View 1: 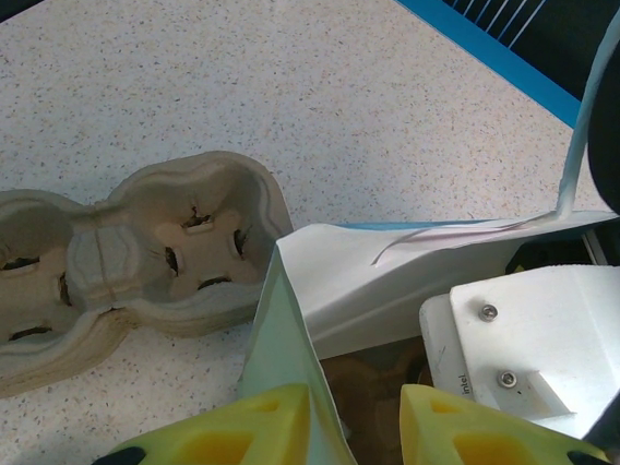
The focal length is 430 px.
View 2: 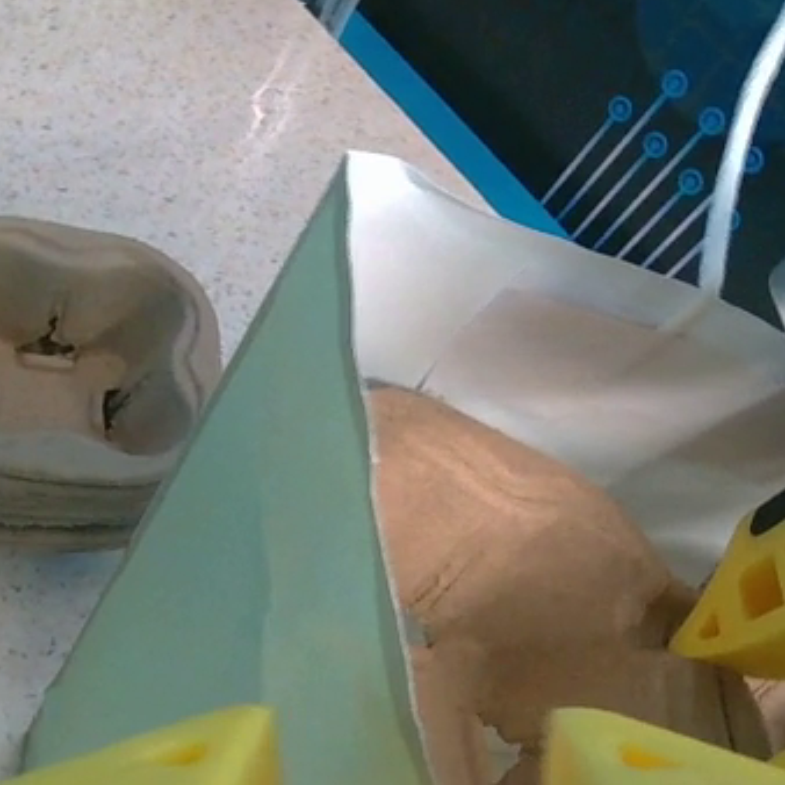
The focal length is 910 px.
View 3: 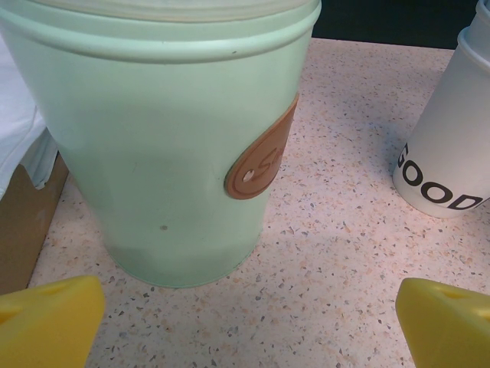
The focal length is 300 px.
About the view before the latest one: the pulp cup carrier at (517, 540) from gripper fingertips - 9.5 centimetres
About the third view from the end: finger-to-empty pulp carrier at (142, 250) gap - 20.2 centimetres
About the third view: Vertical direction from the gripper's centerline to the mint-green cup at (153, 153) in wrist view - Up
